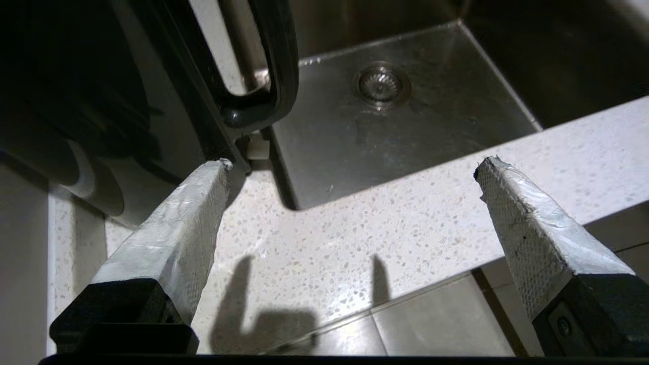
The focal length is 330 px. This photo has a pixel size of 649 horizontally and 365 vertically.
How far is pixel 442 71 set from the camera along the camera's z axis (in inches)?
25.90

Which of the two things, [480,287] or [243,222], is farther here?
[480,287]

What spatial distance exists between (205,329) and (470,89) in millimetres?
621

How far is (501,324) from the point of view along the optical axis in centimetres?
103.1

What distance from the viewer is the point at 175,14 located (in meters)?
0.161

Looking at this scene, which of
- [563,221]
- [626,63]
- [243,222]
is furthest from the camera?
[626,63]

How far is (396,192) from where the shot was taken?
304 millimetres

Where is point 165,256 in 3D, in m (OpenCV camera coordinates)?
(-0.038, 0.017, 0.079)

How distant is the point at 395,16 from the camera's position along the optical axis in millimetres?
647

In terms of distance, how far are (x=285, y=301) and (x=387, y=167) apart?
1.187 ft

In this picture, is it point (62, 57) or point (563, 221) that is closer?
point (563, 221)

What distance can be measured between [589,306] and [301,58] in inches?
25.77

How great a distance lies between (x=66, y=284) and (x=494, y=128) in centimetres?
65.1

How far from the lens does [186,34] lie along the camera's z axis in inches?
6.84

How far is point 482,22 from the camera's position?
2.167ft

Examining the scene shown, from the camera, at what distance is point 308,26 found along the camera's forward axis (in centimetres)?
59.5

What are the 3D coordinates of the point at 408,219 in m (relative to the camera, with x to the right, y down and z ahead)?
(0.075, 0.028, 0.294)

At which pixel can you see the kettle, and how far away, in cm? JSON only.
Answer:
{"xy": [102, 102], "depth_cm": 15.9}
